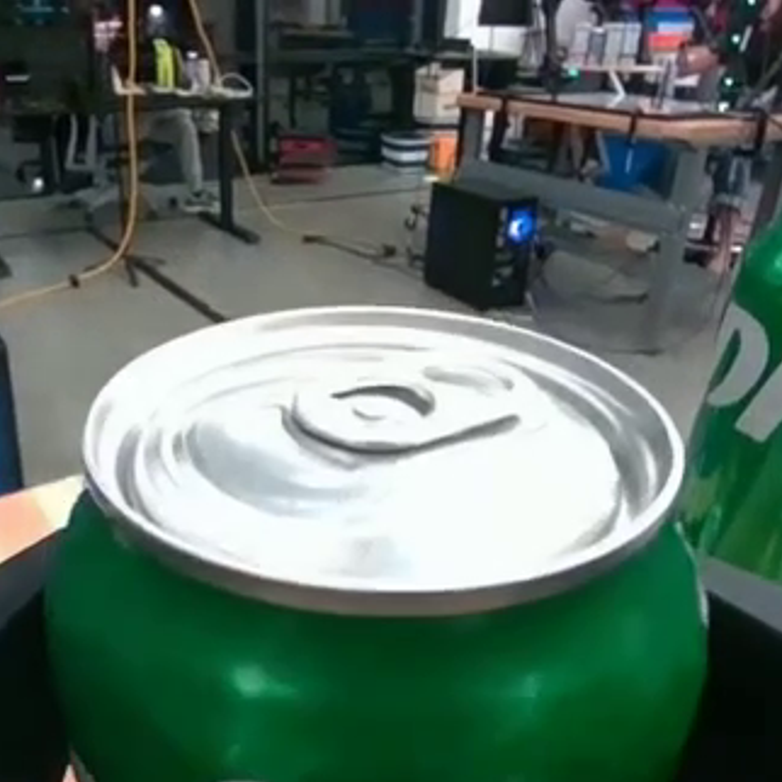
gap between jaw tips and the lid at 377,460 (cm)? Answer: 3.8 cm.
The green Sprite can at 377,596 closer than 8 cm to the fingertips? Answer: Yes.
